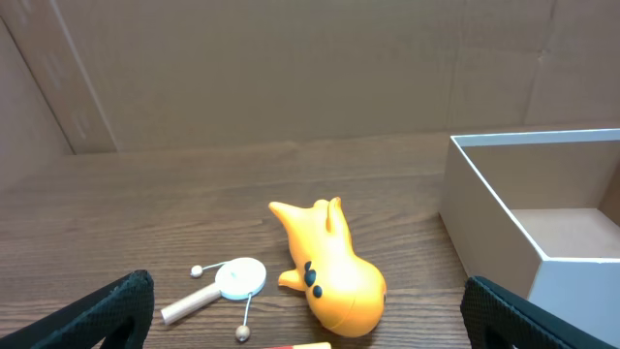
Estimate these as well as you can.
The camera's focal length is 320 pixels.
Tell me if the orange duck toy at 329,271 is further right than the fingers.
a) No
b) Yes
b)
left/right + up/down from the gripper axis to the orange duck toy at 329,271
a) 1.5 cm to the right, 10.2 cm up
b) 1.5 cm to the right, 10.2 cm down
b)
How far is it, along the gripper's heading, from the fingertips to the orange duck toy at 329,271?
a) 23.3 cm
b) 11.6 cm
b)
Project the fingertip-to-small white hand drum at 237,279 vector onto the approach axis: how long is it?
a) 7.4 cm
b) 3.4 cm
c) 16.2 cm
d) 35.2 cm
c)
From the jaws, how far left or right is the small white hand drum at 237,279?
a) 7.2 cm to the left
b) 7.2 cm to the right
a)
